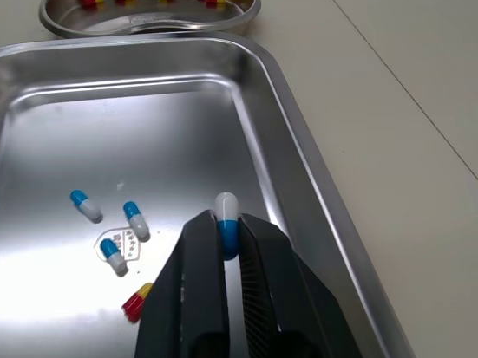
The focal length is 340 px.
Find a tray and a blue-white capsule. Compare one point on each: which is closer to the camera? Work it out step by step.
Tray: at (147, 14), depth ≈ 30.7 cm
Blue-white capsule: at (226, 200), depth ≈ 10.3 cm
Depths: 10.3 < 30.7
Closer: blue-white capsule
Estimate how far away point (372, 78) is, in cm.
26.9
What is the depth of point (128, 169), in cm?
20.8
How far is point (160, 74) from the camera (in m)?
0.25
